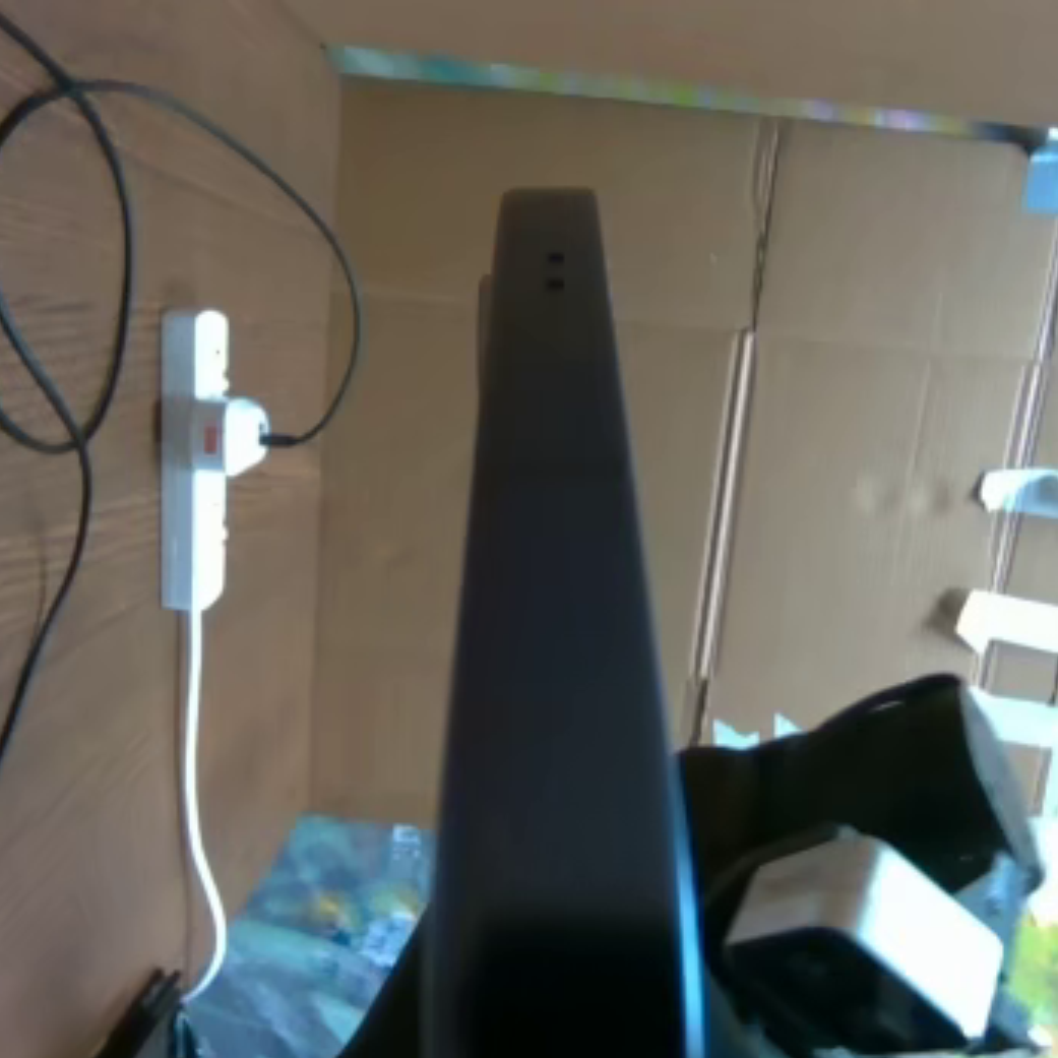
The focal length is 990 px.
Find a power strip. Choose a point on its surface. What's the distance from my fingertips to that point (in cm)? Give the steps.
Where the fingertips would meet: at (556, 901), depth: about 9.5 cm
Power strip: at (208, 422), depth: about 64.8 cm
Ahead = object depth - fingertip depth = 64.8 - 9.5 = 55.3 cm
Right of the fingertips: about -23.3 cm
Down from the fingertips: about -11.8 cm
Distance = sqrt(ahead^2 + right^2 + down^2) = sqrt(55.3^2 + (-23.3)^2 + (-11.8)^2) = 61.2 cm
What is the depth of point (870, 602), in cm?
108.7
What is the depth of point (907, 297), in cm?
101.9
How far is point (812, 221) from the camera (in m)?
1.01
